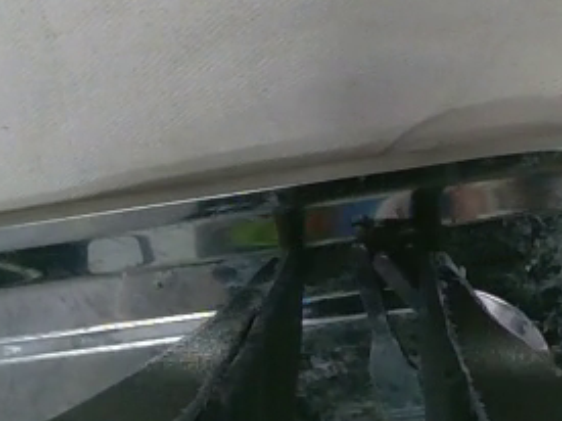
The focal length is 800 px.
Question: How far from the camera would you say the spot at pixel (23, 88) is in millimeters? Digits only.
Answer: 138

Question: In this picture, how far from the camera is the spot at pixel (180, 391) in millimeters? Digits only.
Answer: 89

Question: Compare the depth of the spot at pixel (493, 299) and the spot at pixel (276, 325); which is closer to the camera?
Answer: spot at pixel (276, 325)

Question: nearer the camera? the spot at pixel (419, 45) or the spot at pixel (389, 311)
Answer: spot at pixel (419, 45)

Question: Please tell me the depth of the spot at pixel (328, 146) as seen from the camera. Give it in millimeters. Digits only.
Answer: 136

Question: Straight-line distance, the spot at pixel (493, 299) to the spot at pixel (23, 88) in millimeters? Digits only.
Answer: 92

